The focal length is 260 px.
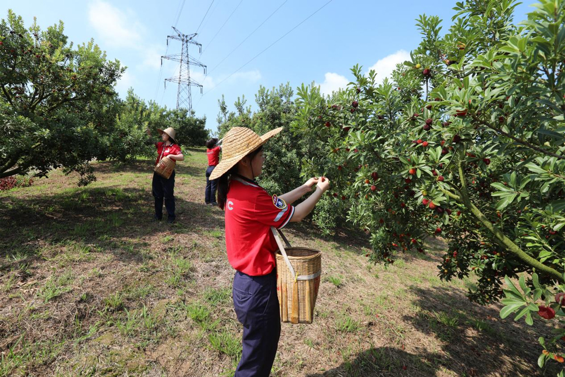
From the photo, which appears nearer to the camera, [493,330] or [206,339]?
[206,339]

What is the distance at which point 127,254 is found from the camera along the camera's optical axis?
13.5 feet

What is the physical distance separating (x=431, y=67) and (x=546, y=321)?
6230mm

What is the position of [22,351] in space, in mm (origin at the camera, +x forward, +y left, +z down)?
(2467, 2456, 1533)

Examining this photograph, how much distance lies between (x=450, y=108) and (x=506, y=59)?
397 millimetres

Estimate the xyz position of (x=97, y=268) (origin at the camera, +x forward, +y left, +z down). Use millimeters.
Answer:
(3623, 2565, 1108)

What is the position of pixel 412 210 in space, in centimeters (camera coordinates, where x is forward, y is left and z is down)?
(330, -165, 27)

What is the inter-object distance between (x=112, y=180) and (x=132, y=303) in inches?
258

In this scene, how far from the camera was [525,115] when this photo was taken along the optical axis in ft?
5.19

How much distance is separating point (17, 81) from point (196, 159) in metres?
11.2

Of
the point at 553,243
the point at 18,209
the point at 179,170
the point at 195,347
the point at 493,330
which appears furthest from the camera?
the point at 179,170

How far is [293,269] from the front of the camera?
1.68m

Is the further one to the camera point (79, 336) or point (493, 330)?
point (493, 330)

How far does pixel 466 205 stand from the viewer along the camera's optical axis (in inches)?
85.9

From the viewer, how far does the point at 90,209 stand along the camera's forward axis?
569 cm

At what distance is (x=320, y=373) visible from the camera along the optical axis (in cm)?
286

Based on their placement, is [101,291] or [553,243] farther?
[101,291]

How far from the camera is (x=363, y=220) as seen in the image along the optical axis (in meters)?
4.82

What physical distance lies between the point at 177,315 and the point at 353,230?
23.2ft

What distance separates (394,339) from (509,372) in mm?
1486

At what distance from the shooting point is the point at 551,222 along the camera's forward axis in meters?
1.81

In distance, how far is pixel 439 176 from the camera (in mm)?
2115

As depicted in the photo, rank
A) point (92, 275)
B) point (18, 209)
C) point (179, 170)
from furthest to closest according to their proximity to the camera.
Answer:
point (179, 170) > point (18, 209) > point (92, 275)
